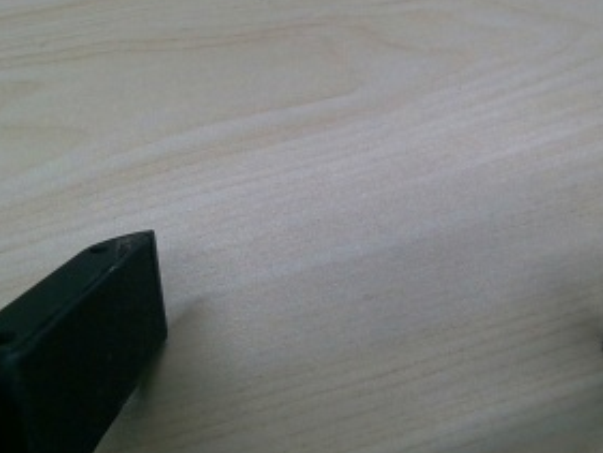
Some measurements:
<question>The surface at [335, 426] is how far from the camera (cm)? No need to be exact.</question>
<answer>Its depth is about 9 centimeters.</answer>
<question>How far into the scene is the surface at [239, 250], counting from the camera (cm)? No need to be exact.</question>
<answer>Approximately 11 centimeters.</answer>
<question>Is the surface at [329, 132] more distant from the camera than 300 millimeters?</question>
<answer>no</answer>
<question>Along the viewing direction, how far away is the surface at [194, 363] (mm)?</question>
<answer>Somewhere near 100 millimeters.</answer>
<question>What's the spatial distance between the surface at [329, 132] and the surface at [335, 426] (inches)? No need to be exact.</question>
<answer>About 3 inches apart.</answer>
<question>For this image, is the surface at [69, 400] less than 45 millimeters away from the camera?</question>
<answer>no</answer>
